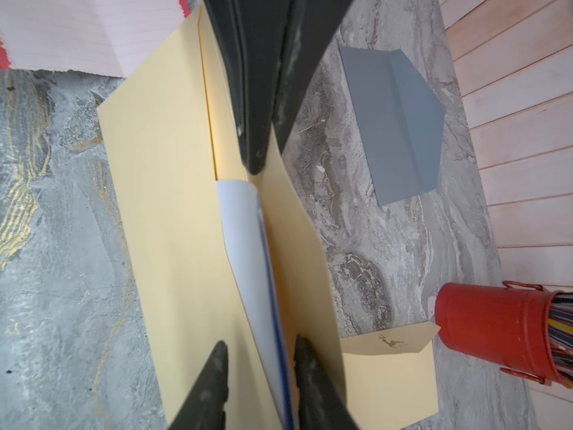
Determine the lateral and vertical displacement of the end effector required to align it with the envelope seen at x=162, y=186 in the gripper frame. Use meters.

Move the gripper 0.065m left and 0.033m up.

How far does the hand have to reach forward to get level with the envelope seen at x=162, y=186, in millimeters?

About 81mm, forward only.

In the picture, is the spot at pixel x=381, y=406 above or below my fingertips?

In the picture, the spot at pixel x=381, y=406 is below the fingertips.

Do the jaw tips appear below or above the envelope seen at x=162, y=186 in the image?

In the image, the jaw tips are below the envelope seen at x=162, y=186.

